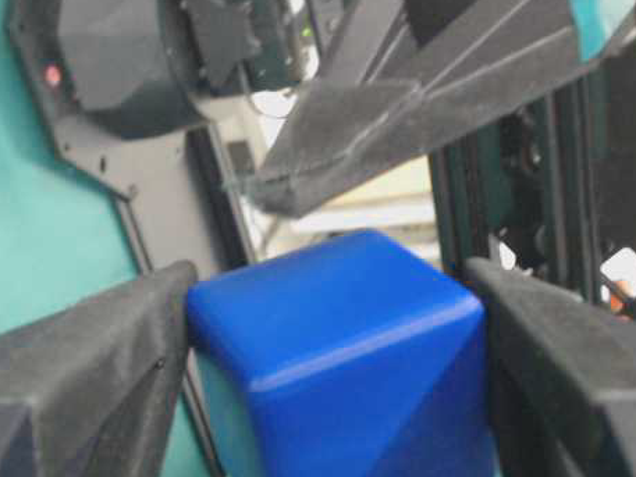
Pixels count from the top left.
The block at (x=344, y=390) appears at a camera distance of 11.8 centimeters.
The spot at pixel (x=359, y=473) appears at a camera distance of 12.4 centimeters.
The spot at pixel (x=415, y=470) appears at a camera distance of 12.9 centimeters.
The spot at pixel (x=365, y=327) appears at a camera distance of 12.1 centimeters.
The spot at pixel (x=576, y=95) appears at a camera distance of 20.8 centimeters.
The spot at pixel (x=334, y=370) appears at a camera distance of 11.7 centimeters.
